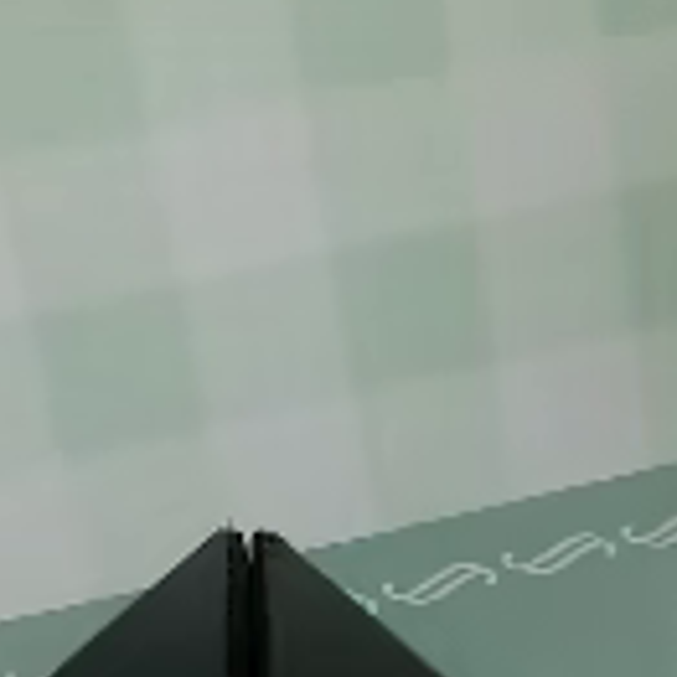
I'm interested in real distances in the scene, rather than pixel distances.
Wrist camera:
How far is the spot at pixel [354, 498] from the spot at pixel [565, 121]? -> 11.5 centimetres
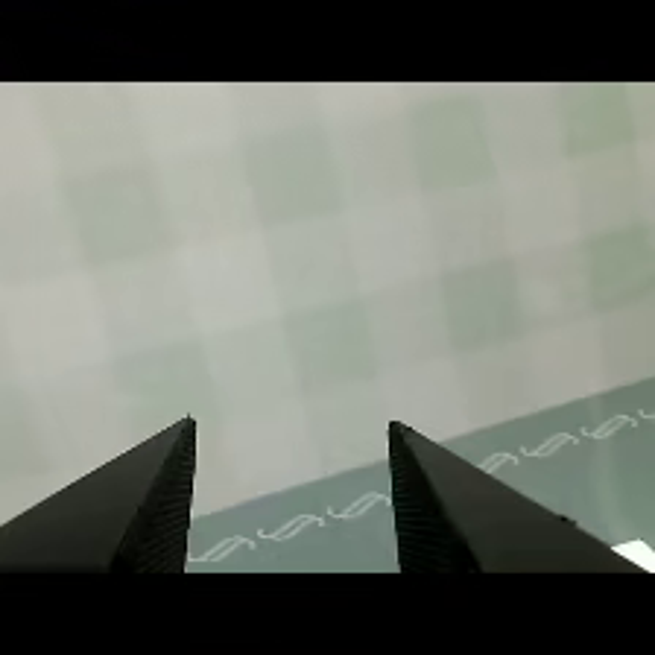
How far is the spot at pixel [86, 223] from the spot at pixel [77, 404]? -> 7.9 centimetres
